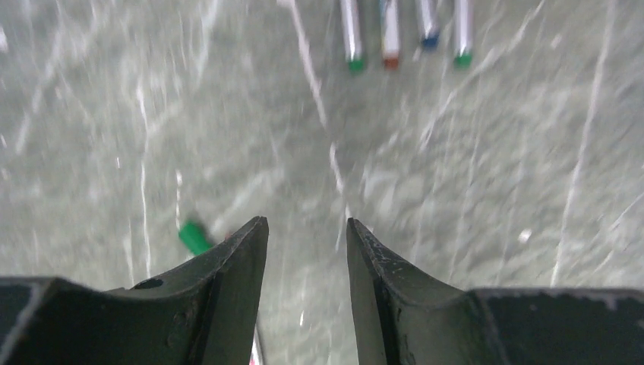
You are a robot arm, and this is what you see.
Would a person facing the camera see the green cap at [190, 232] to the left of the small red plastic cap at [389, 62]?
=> No.
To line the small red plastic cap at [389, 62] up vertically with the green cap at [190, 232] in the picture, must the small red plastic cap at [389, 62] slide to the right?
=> No.
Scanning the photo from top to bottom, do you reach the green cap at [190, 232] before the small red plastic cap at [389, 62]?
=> No.
